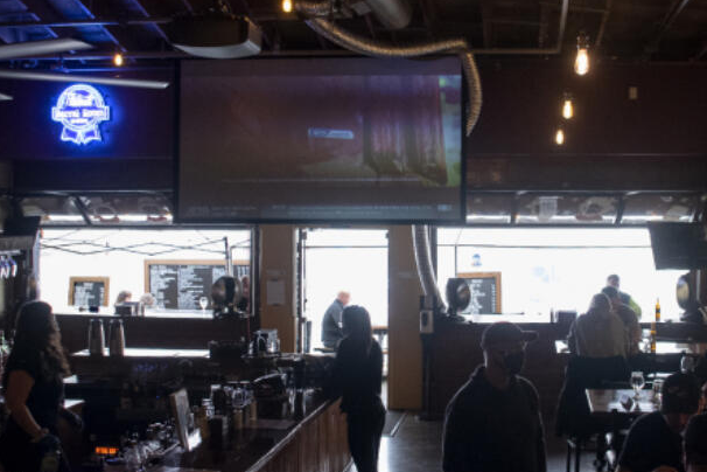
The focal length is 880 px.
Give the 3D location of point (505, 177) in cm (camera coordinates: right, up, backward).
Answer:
(187, 72, -1068)

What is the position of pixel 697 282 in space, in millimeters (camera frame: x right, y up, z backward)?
(4218, -563, -10444)

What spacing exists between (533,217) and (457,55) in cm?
291

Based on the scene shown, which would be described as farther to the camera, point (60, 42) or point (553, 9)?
point (553, 9)

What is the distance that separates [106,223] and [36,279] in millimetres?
1115

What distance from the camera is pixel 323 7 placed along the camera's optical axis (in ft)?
24.3

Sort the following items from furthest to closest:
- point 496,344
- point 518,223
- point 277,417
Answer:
point 518,223
point 277,417
point 496,344

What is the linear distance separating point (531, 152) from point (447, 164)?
245cm

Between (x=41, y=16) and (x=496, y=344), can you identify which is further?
(x=41, y=16)

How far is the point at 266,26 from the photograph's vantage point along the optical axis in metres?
10.7

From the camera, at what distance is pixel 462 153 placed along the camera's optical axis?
820 cm

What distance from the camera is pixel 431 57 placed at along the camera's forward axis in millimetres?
9103

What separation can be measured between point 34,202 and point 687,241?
27.3ft

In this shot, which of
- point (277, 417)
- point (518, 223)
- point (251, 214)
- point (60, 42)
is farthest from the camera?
point (518, 223)

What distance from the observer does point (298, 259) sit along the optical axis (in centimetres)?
1137

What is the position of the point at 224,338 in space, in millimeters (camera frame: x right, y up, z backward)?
(-1527, -1228, -10755)

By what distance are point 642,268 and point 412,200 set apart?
5.34 meters

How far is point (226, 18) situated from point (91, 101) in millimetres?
6512

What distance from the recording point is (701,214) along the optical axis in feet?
33.6

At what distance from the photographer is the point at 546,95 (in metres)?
10.5

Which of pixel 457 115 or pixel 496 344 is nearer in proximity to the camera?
pixel 496 344

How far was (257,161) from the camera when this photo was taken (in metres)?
8.92

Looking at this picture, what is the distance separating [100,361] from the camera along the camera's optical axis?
8.04m
